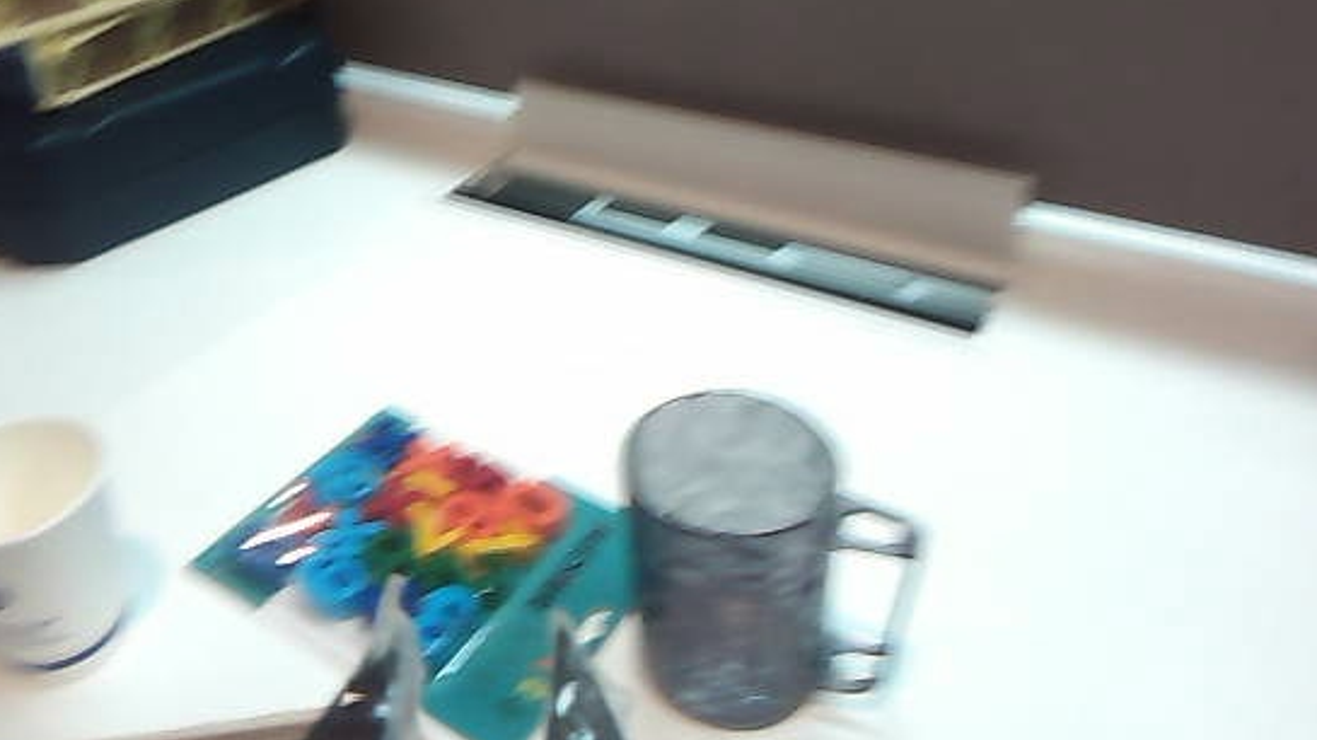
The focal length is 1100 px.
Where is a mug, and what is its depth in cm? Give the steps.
Pixel: (740, 511)
Edges: (762, 397), (792, 712)
Apparent size = √((792 − 762)² + (712 − 397)²) = 316 px
Real size ≈ 11.2 cm
Depth = focal length × real size ÷ apparent size = 1100 × 11.2 ÷ 316 = 39.0 cm
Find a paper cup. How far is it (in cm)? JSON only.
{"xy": [10, 511], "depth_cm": 44.9}
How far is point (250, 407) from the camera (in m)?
0.580
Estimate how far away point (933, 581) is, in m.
0.457
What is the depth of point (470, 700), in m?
0.416
